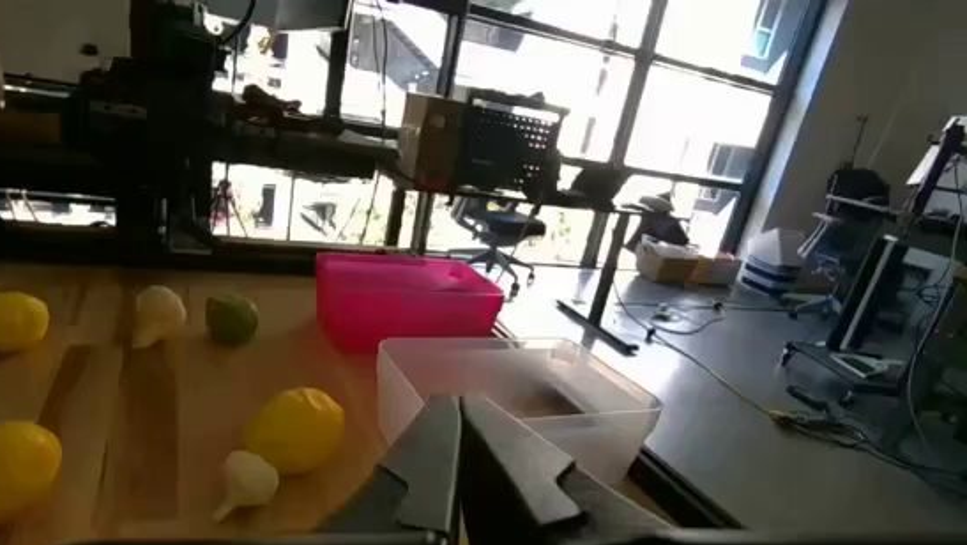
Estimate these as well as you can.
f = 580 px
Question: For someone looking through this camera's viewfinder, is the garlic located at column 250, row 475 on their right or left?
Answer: left

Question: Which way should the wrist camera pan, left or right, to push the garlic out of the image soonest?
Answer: right

